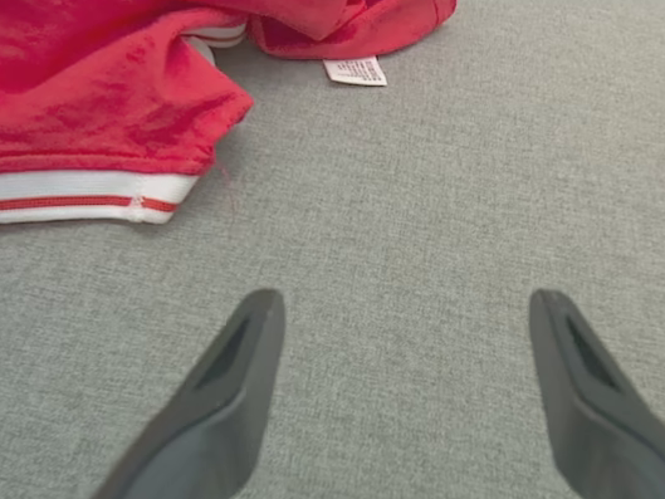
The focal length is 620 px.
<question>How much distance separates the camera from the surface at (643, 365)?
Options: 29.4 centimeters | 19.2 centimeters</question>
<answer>19.2 centimeters</answer>
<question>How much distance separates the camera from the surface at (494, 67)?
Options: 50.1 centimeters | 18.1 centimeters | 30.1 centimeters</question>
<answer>30.1 centimeters</answer>
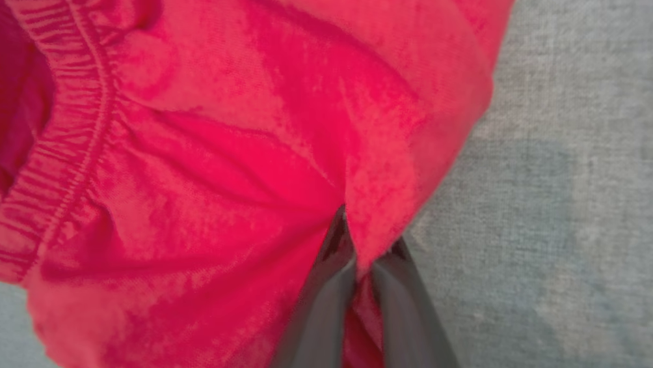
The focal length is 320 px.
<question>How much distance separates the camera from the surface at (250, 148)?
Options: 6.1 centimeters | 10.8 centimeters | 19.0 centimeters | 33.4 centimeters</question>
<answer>10.8 centimeters</answer>
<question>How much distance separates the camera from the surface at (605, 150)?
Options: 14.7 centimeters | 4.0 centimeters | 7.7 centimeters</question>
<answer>7.7 centimeters</answer>
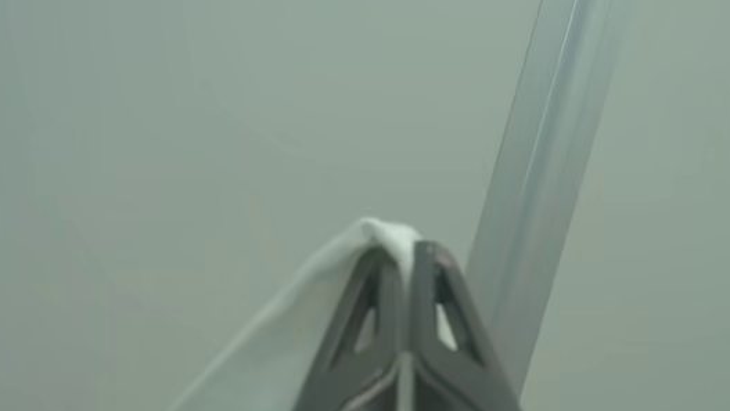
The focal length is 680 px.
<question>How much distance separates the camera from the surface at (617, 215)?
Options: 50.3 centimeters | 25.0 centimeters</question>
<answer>50.3 centimeters</answer>
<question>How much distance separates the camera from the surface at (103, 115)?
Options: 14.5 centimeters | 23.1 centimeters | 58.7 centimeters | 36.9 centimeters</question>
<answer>36.9 centimeters</answer>
